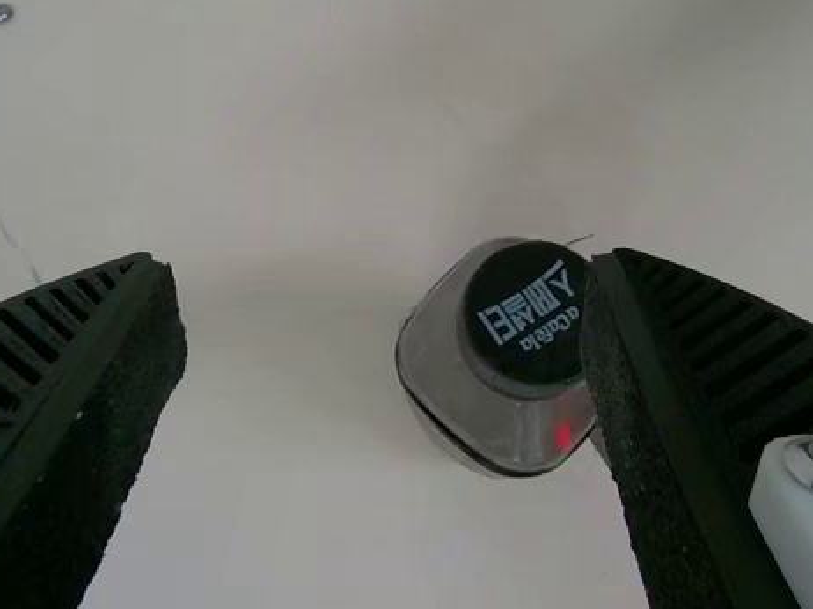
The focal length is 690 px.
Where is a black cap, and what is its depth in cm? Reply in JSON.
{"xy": [521, 315], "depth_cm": 17.4}
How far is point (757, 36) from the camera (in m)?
0.406
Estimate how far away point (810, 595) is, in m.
0.059
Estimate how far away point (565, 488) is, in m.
0.312
